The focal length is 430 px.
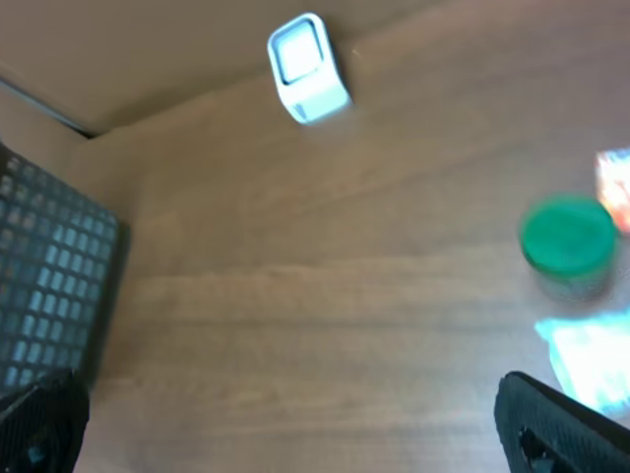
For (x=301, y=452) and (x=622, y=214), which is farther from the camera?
(x=301, y=452)

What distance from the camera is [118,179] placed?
0.889 meters

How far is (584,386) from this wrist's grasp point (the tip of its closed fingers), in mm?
363

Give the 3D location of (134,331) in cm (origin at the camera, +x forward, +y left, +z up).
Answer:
(68.6, 29.7, -15.7)

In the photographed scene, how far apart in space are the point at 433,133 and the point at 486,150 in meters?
0.070

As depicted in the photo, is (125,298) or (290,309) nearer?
(290,309)

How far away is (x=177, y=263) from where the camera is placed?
0.690 m

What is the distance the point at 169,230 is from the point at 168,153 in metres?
0.182

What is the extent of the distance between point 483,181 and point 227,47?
0.504m

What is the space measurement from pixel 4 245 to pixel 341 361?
0.489 meters

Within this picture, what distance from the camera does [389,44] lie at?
0.622m

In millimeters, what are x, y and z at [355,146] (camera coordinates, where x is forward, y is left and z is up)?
(586, -54, 123)

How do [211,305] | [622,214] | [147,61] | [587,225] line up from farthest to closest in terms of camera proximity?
1. [147,61]
2. [211,305]
3. [622,214]
4. [587,225]

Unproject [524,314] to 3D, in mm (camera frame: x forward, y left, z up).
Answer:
(408, -196, -73)

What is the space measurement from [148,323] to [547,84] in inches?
25.13

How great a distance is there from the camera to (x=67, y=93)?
3.021ft

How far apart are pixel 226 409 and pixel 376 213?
0.313 m

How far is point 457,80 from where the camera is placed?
54.0 cm

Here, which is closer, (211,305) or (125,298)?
(211,305)

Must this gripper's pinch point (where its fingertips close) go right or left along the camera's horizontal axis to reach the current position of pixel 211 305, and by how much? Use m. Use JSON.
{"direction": "left", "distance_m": 0.146}

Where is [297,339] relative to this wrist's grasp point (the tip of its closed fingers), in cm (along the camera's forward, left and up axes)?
(42.9, 1.8, -9.2)

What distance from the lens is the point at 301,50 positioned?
598 mm

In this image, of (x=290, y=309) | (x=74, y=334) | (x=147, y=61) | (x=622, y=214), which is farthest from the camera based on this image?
(x=147, y=61)

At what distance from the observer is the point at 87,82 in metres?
0.872

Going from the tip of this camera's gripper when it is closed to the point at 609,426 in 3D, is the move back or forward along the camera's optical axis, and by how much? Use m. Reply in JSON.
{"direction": "back", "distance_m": 0.026}

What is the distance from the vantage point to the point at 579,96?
456mm

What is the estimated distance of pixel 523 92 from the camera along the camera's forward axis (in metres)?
0.489
